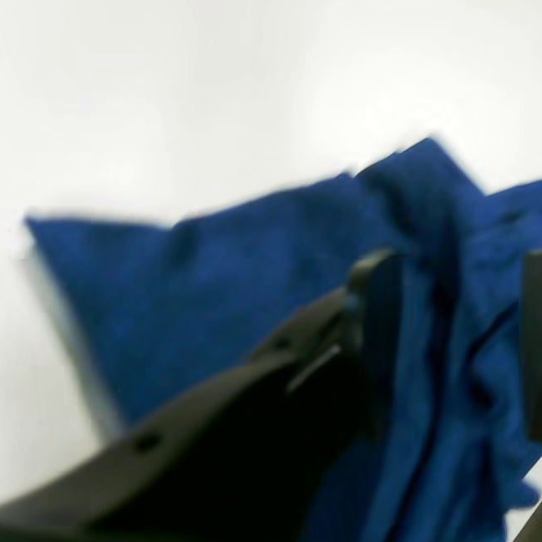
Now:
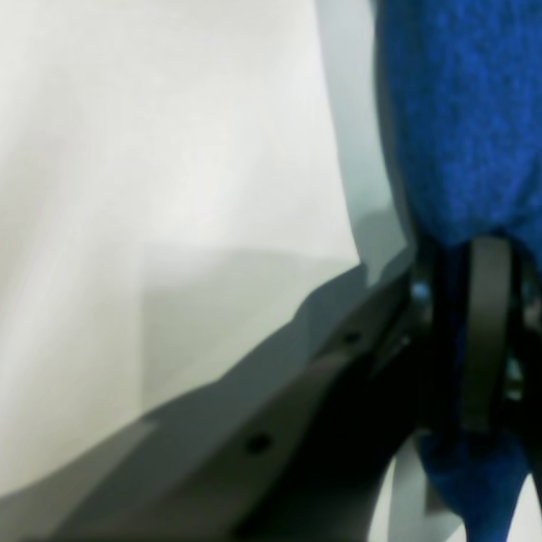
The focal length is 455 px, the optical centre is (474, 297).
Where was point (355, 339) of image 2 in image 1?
on the gripper
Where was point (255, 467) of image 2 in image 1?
on the gripper
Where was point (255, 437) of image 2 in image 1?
on the gripper
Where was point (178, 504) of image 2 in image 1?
on the gripper
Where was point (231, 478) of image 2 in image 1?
on the gripper
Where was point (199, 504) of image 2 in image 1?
on the gripper
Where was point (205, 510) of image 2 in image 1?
on the gripper
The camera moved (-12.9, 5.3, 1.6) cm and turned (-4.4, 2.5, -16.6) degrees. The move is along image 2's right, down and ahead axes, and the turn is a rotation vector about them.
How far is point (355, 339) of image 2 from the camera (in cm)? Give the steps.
Same point in image 1: it moves with the camera, so can't triangulate
Depth by eye ≈ 8.7 cm
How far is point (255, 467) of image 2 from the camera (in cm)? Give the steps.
Same point in image 1: it moves with the camera, so can't triangulate
Depth by eye ≈ 5.8 cm
